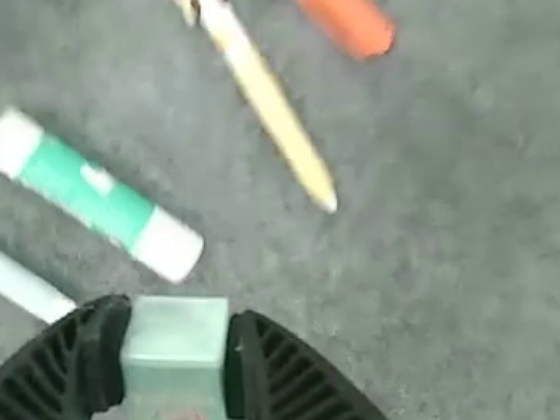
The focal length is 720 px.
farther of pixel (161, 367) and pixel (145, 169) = Pixel (145, 169).
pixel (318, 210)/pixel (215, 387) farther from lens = Pixel (318, 210).
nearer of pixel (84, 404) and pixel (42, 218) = Pixel (84, 404).
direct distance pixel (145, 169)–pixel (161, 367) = 6.3 in.
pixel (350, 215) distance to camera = 11.5 in.
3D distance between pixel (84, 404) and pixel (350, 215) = 7.7 in.
